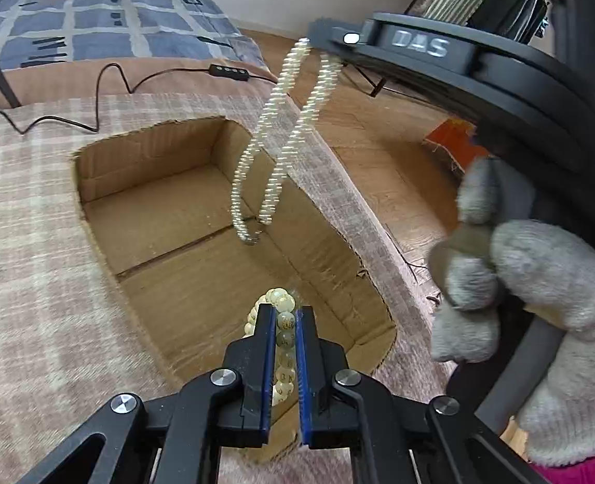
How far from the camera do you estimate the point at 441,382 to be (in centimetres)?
32.3

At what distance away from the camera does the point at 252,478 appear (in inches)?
7.56

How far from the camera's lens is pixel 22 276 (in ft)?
0.601

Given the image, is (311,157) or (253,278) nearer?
(253,278)

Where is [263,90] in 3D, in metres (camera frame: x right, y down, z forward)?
(-0.054, -0.249, 0.486)

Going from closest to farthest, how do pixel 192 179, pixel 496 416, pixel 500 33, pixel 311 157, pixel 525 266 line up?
pixel 525 266 < pixel 496 416 < pixel 192 179 < pixel 311 157 < pixel 500 33

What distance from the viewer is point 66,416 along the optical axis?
0.501ft

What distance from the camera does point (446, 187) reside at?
143.1 centimetres

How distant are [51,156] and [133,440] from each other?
1.036ft

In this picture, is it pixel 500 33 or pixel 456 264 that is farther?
pixel 500 33

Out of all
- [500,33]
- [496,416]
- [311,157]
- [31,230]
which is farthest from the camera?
[500,33]

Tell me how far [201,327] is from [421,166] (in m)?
1.420

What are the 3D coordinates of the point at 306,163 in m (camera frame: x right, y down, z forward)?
(0.012, -0.103, 0.414)

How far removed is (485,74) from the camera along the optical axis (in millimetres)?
61

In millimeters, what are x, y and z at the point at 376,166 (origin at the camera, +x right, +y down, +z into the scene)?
(309, -292, 1202)

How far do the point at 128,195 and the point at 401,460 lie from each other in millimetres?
291

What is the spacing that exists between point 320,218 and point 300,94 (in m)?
1.143

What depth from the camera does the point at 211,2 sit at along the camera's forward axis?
718mm

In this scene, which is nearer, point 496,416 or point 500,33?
point 496,416

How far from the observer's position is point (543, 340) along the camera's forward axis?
8.7 centimetres

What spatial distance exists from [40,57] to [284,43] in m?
1.523

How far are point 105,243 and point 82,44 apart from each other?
42.8 cm

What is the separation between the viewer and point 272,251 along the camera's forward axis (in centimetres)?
31.2
